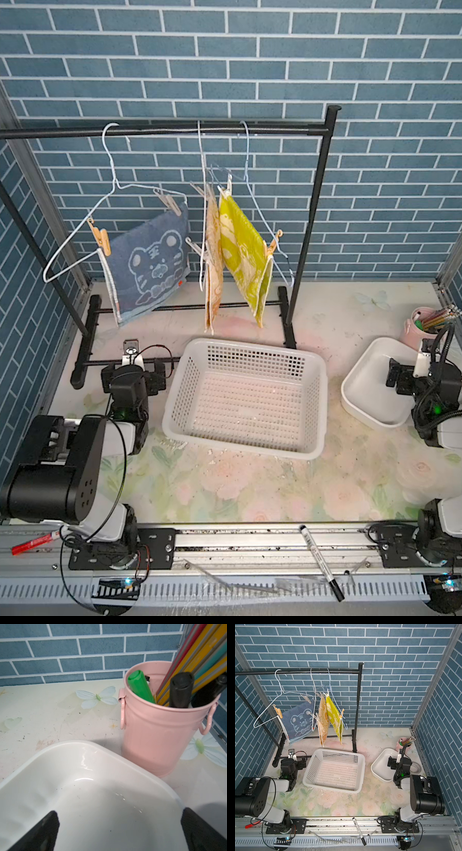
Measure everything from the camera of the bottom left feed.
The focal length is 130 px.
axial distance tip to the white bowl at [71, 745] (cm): 7
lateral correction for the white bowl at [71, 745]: left
